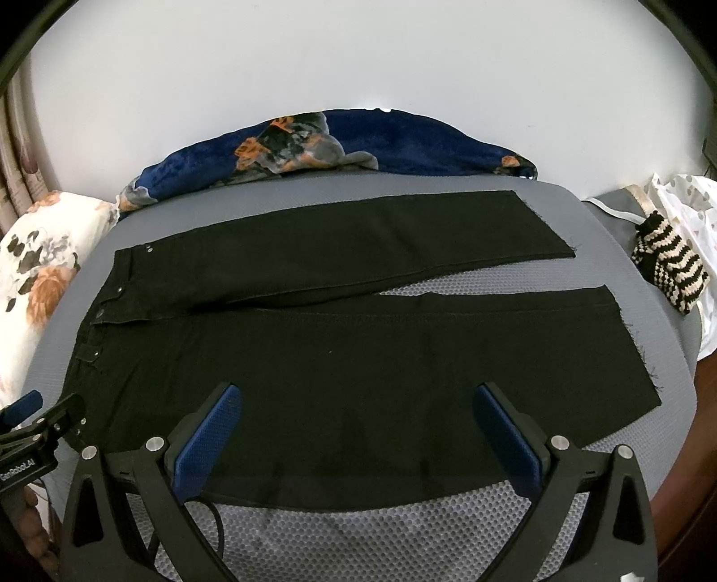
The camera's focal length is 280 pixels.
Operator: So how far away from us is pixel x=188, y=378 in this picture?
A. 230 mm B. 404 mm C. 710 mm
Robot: A.
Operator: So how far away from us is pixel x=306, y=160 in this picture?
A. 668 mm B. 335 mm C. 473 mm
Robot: C.
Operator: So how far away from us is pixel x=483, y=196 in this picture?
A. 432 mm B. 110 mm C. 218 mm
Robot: A.
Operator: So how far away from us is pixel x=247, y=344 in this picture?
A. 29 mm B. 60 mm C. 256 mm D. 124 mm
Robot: C.
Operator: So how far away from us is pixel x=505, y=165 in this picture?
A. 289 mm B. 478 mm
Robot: B.
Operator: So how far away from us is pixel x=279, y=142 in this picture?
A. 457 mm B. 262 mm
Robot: A.
